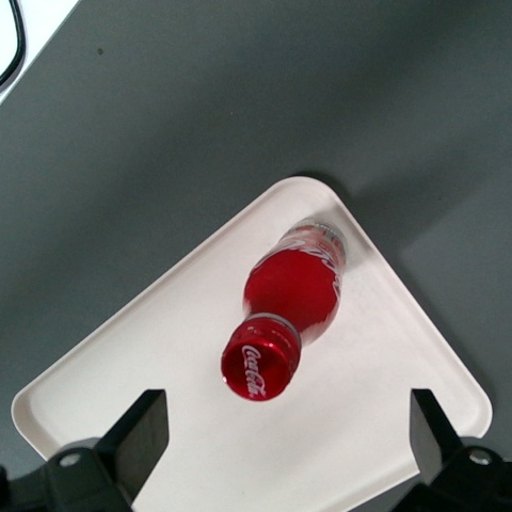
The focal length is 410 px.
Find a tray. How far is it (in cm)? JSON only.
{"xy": [322, 447], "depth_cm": 35.7}
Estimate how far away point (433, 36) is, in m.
0.275
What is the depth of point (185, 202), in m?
0.319
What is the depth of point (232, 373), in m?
0.164
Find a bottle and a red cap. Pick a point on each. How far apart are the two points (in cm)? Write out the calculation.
Bottle: at (291, 292), depth ~ 19.9 cm
Red cap: at (260, 356), depth ~ 16.1 cm
Difference in the image plane ~ 2.4 cm
Depth difference = 19.9 - 16.1 = 3.8 cm
Straight-line distance = sqrt(difference in the image plane**2 + depth difference**2) = sqrt(2.4**2 + 3.8**2) = 4.5 cm
